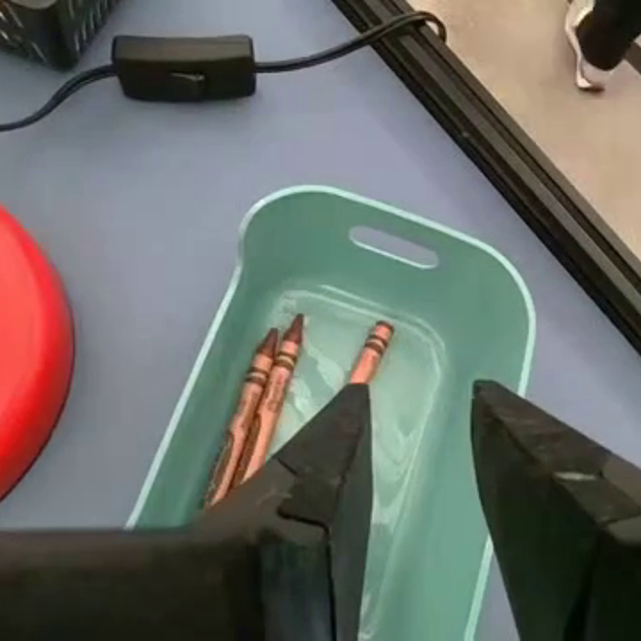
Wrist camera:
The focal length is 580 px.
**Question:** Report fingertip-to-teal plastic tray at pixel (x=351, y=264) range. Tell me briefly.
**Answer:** Roughly 127 millimetres.

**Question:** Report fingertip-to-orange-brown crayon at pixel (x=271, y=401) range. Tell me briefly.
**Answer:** Roughly 122 millimetres.

